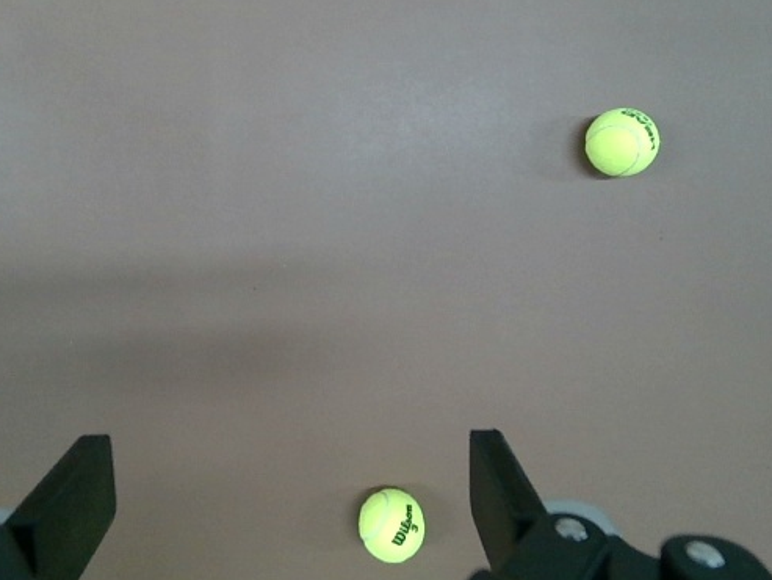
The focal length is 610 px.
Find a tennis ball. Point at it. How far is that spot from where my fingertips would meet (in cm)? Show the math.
Where the fingertips would meet: pixel (292, 441), depth ≈ 16.4 cm
Tennis ball: pixel (393, 524), depth ≈ 60.1 cm
Ahead = object depth - fingertip depth = 60.1 - 16.4 = 43.7 cm
Right of the fingertips ≈ 7.2 cm
Down from the fingertips ≈ 24.3 cm
Straight-line distance = √(ahead² + right² + down²) = √(43.7² + 7.2² + 24.3²) = 50.5 cm
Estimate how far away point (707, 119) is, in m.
0.622
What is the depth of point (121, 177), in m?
0.629
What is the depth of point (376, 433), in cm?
64.9
